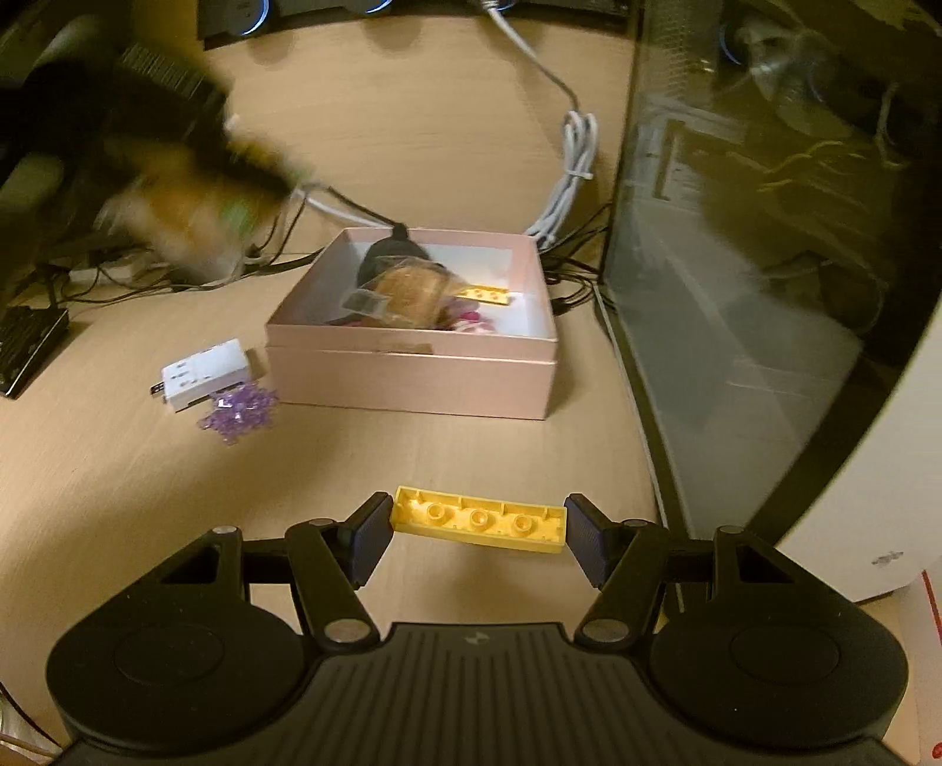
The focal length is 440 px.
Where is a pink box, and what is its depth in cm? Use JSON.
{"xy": [371, 368], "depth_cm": 29.0}
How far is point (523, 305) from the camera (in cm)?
44.4
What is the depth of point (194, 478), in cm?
25.1
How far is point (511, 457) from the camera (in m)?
0.290
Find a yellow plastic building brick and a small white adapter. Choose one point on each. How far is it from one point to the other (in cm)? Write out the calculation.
Yellow plastic building brick: pixel (420, 511), depth ≈ 13.9 cm
Small white adapter: pixel (217, 368), depth ≈ 31.0 cm
Difference across the image ≈ 20.0 cm
Depth difference = 31.0 - 13.9 = 17.1 cm
Total distance = √(difference across the image² + depth difference²) = √(20.0² + 17.1²) = 26.3 cm
